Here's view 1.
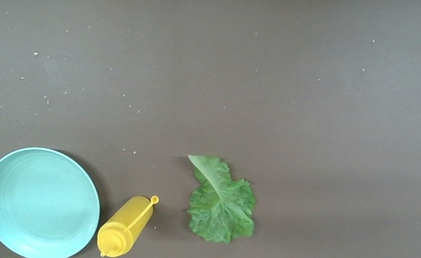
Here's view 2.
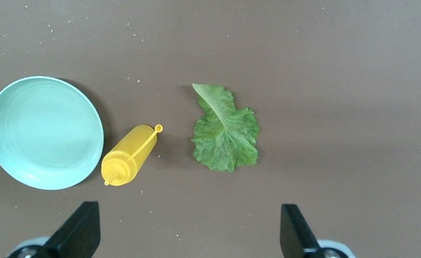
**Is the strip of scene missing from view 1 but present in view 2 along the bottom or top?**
bottom

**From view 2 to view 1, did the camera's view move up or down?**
up

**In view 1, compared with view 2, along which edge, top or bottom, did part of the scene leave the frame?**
bottom

